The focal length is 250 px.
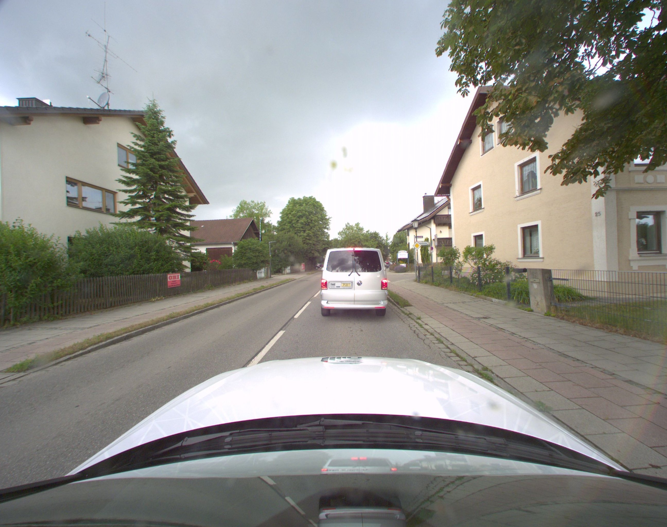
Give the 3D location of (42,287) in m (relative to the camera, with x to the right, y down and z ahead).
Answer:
(-7.49, 0.64, 6.31)

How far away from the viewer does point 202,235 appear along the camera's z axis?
37110mm

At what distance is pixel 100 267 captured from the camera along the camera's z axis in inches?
391

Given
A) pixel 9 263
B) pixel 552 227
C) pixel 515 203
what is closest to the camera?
pixel 9 263

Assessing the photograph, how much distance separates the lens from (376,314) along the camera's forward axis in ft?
21.5

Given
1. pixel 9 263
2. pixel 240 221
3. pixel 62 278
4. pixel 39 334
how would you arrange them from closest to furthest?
pixel 39 334 → pixel 9 263 → pixel 62 278 → pixel 240 221

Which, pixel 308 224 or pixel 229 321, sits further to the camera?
pixel 308 224

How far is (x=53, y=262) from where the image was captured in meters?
6.49

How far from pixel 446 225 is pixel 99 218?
116ft

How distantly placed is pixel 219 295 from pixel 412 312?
913cm

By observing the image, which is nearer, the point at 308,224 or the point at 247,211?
the point at 247,211

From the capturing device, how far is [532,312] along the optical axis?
6.52 meters

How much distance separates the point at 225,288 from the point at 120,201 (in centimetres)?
731

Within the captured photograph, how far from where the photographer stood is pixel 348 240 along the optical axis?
78.4 metres

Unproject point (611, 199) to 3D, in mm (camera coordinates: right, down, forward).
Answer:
(8662, -1954, 7904)

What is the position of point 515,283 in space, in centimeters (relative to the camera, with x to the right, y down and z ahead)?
(613, 75, 861)

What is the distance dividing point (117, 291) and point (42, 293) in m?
2.26

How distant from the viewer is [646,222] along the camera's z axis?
8.44m

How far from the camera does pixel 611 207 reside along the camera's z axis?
7923mm

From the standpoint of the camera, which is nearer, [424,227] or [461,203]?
[461,203]

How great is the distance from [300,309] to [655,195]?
39.4ft

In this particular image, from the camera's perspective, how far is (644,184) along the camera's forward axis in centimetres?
797

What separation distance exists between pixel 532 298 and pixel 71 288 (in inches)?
488
